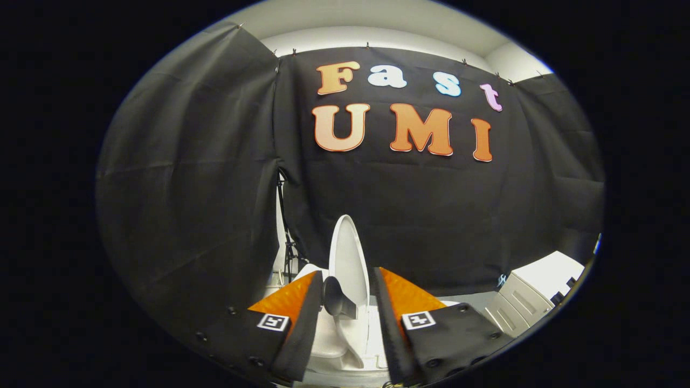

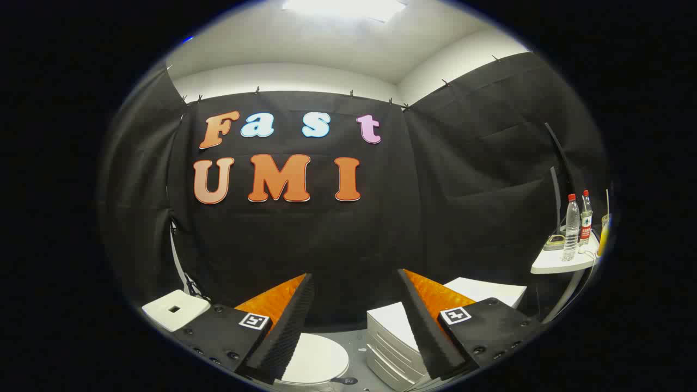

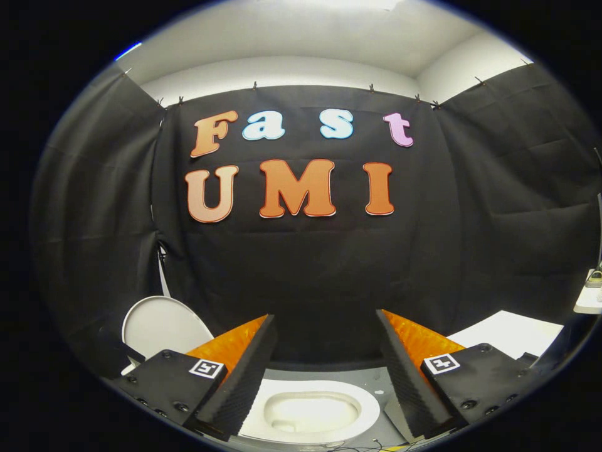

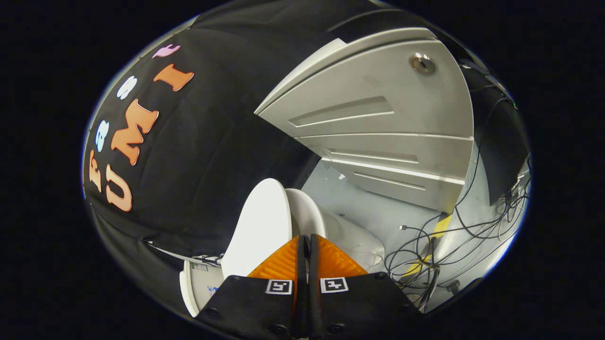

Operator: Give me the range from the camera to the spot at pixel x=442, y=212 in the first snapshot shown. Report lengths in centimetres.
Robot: 103.9 centimeters
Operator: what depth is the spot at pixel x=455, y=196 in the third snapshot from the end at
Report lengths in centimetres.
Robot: 109.8 centimeters
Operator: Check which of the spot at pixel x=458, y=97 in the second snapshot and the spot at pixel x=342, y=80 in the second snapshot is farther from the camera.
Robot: the spot at pixel x=342, y=80 in the second snapshot
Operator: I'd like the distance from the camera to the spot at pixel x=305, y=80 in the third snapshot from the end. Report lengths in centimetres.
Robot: 182.0 centimeters
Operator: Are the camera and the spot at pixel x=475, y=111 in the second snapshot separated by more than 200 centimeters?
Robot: no
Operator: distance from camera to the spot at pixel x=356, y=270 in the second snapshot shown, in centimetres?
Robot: 119.0 centimeters
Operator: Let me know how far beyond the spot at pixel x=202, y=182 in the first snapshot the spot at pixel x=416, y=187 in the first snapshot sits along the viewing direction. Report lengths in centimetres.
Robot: 44.0 centimeters
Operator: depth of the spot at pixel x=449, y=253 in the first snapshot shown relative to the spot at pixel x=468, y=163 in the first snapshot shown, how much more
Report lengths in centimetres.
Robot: 15.6 centimeters
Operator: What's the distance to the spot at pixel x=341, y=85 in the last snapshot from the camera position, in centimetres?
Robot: 15.3 centimeters
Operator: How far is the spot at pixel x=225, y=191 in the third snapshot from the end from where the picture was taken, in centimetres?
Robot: 95.8 centimeters
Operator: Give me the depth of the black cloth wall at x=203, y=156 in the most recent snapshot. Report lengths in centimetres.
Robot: 81.2 centimeters
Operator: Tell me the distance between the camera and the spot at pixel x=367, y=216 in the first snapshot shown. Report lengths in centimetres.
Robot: 113.4 centimeters
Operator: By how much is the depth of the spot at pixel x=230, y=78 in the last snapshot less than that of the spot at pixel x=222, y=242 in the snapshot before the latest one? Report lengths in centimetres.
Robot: 39.5 centimeters
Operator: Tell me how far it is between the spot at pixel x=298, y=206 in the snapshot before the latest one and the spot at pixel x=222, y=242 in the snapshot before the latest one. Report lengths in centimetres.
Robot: 49.1 centimeters
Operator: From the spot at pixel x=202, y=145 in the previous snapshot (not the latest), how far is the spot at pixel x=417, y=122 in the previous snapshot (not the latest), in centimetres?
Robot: 148.3 centimeters
